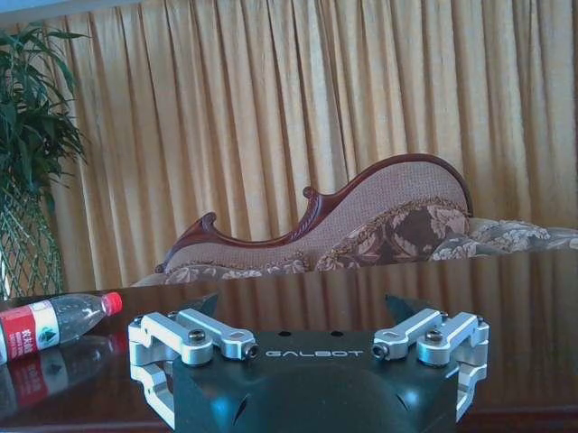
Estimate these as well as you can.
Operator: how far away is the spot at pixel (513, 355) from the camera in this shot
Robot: Estimated at 1.1 feet.
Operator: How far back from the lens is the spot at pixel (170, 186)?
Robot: The depth is 8.2 feet.
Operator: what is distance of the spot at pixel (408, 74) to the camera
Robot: 7.5 feet, roughly.
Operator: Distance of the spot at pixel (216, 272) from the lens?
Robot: Roughly 5.5 feet.
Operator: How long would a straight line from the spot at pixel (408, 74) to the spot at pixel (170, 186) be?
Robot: It comes to 5.8 feet.
